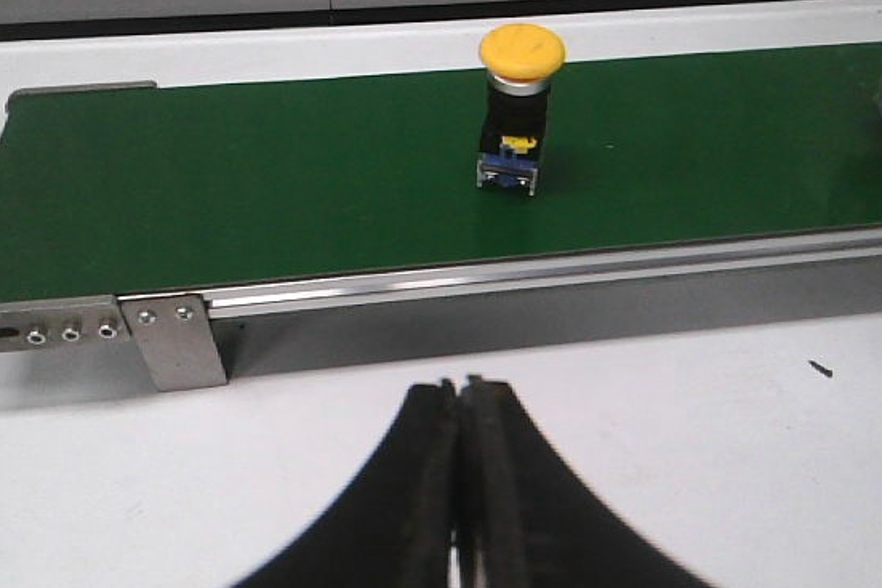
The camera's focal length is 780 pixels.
Side to side, the width of the yellow button at pixel x=517, y=50 is about 1.4 inches.
The image puts the green conveyor belt at a depth of 15.1 inches.
